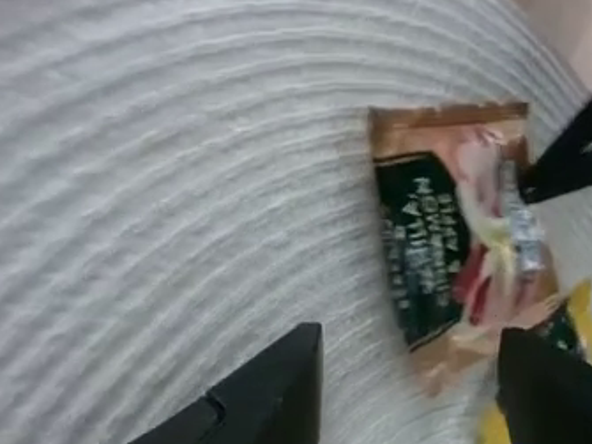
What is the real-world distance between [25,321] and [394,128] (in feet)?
0.290

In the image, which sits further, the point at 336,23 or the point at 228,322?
the point at 336,23

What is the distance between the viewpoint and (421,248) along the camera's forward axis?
5.35 inches

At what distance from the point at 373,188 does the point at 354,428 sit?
0.182ft

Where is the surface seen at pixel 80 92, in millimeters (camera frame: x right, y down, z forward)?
(-35, -21, 101)

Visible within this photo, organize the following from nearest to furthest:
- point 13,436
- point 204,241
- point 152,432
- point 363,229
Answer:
point 152,432 < point 13,436 < point 204,241 < point 363,229

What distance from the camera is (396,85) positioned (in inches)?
5.66

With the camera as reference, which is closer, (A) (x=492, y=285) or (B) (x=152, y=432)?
(B) (x=152, y=432)

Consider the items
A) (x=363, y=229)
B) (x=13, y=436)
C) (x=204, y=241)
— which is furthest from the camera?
(x=363, y=229)

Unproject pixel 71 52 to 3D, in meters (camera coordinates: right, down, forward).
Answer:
(-0.036, -0.028, 0.100)

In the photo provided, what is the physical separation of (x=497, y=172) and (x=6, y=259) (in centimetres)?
11.8

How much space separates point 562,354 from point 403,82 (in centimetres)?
8.3

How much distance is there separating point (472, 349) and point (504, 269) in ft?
0.077

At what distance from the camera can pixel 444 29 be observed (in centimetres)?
15.7

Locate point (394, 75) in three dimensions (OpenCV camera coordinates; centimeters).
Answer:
(2.5, -3.7, 14.4)

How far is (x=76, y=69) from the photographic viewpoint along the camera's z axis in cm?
10.1

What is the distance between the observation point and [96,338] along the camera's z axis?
3.82 inches

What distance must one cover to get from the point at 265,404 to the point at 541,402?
0.043 metres

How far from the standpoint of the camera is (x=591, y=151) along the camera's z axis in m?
0.147

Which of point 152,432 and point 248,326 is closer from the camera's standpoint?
point 152,432

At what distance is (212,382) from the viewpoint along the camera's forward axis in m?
0.108

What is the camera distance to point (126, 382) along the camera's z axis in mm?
99

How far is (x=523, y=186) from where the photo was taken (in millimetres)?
159
